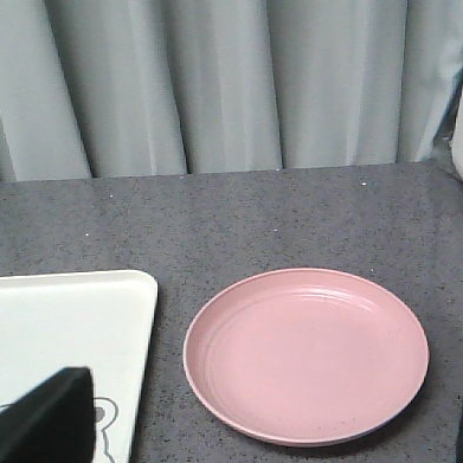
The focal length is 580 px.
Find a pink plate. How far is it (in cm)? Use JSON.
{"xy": [302, 355], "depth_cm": 50.0}
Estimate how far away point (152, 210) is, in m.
0.719
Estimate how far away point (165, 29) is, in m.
0.688
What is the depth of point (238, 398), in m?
0.463
